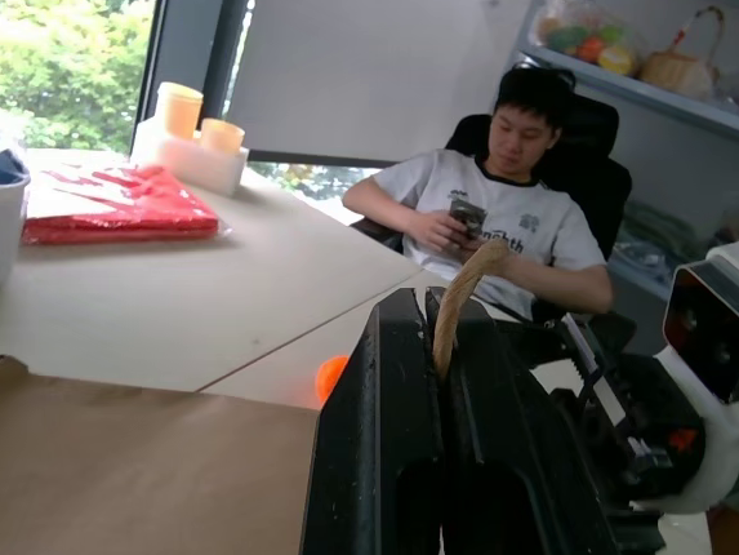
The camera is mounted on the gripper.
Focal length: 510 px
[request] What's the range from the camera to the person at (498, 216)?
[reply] Close to 107.0cm.
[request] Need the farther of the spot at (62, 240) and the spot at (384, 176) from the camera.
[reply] The spot at (384, 176), I'd say.
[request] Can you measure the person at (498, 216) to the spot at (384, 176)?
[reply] Around 26.6cm, point to point.
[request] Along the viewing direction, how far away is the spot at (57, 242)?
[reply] Roughly 48.0cm.
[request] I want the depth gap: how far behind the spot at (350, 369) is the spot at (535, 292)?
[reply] by 93.5cm
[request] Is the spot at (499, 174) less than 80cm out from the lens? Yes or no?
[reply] No
